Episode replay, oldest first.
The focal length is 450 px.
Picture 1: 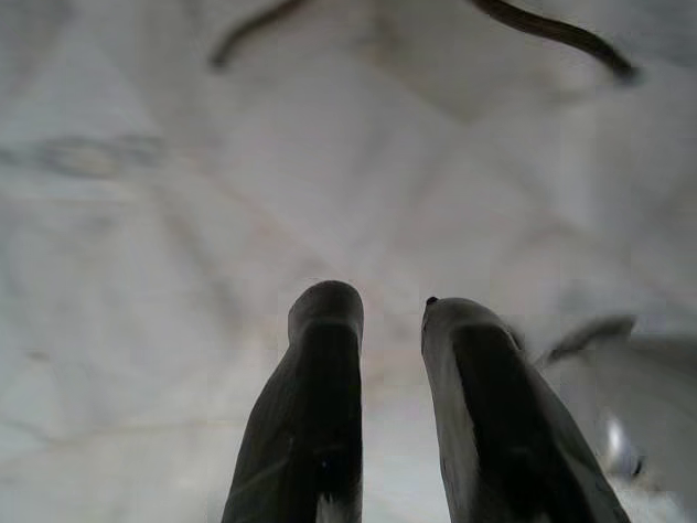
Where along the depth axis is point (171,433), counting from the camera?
0.775 metres
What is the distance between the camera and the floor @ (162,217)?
0.798 metres
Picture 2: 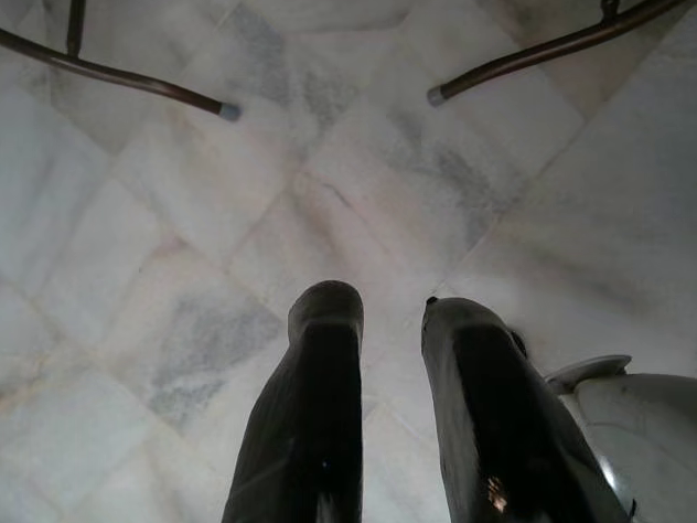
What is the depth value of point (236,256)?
0.742 metres
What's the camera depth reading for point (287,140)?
0.735 metres
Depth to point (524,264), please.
0.653 metres
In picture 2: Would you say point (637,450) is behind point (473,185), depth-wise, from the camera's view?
no
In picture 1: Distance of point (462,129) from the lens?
0.788 metres
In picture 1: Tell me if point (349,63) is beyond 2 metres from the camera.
no
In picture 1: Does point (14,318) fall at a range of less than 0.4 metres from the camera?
no
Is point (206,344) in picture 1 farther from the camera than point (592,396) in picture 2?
yes
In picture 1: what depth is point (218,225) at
0.783 metres
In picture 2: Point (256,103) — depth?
0.752 metres
